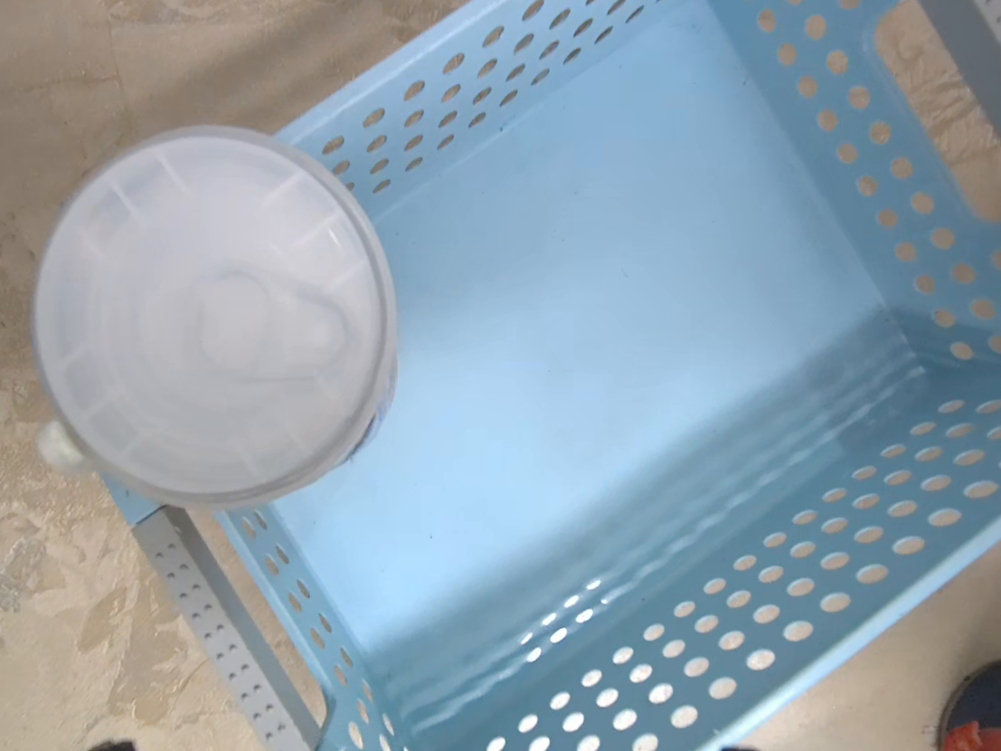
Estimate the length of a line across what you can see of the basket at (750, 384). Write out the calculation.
Real size ~ 21.6 cm
Opposite edges: (411, 44), (842, 660)
Apparent size = sqrt((842 - 411)**2 + (660 - 44)**2) = 752 px
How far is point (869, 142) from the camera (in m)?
0.240
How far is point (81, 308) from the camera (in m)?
0.110
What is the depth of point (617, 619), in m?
0.258
